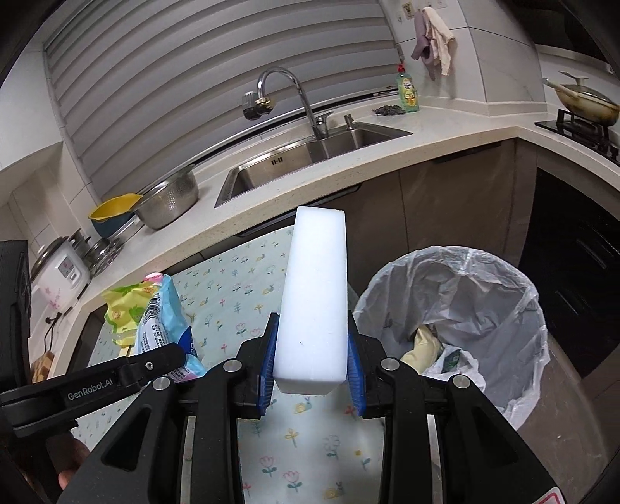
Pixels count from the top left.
Question: So which is further, the white foam block at (314,295) or the yellowish wrapper at (422,345)?
Answer: yellowish wrapper

Question: Distance, the yellowish wrapper at (422,345) to the white foam block at (314,295), in millimeters? Digits only.
Answer: 365

Question: Is the camera closer to the lined trash bin at (465,271) than to point (198,266)? Reply YES or NO.
Answer: YES

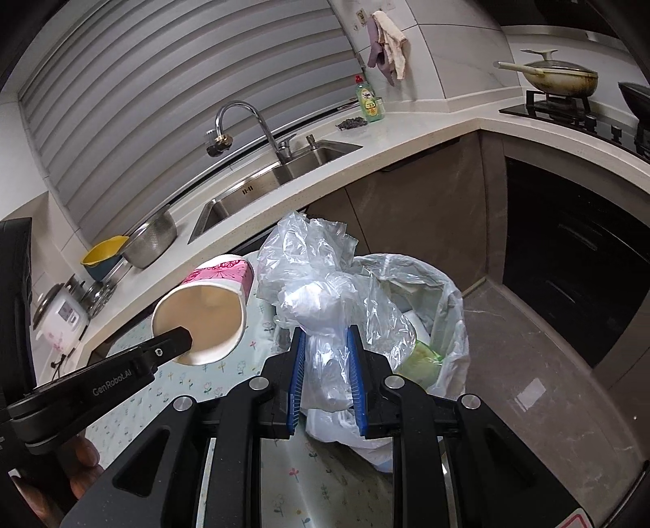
Question: So which is further, point (129,336) or point (224,403)?
Answer: point (129,336)

Question: Distance, point (224,403) to the lined bin at (439,301), in millimeters? Digits only.
Answer: 295

Question: Is the camera closer to the lined bin at (439,301) than to point (460,237)? Reply YES or NO.
Answer: YES

